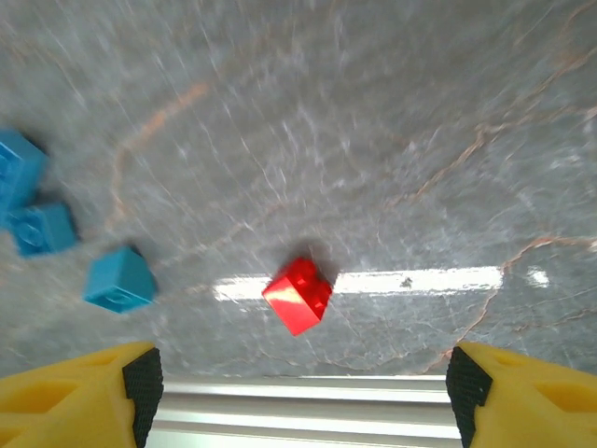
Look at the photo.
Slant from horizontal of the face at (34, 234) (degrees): 4°
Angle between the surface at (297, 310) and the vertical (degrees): 90°
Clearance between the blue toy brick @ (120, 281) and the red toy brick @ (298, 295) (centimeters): 9.0 cm
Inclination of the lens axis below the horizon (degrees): 70°
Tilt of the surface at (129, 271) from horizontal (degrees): 88°
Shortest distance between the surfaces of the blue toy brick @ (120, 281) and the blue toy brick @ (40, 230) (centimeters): 2.2 cm
